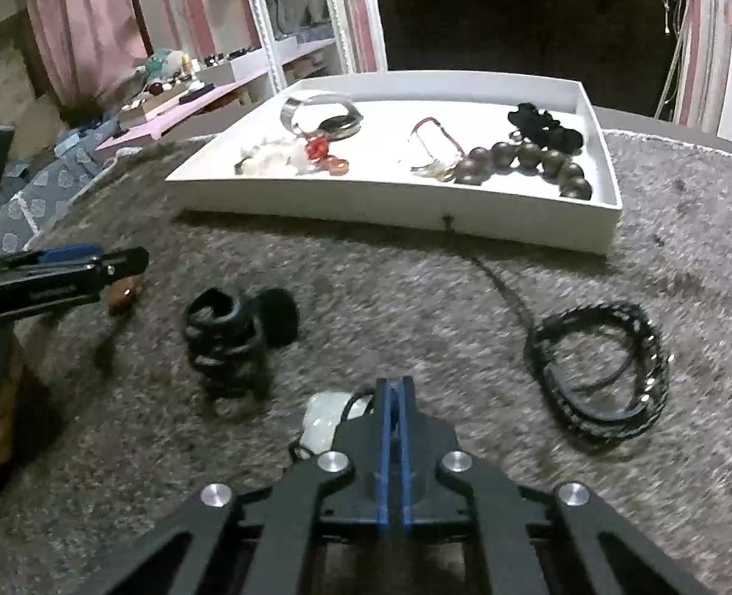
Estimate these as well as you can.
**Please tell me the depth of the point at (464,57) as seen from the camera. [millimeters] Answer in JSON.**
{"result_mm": 1471}

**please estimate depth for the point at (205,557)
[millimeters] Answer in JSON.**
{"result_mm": 51}

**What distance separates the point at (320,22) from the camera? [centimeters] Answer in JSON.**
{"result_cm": 167.2}

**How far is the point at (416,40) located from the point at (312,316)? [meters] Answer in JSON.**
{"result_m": 1.820}

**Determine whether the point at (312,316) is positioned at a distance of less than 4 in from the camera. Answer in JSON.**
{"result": false}

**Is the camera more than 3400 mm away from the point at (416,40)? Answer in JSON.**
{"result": false}

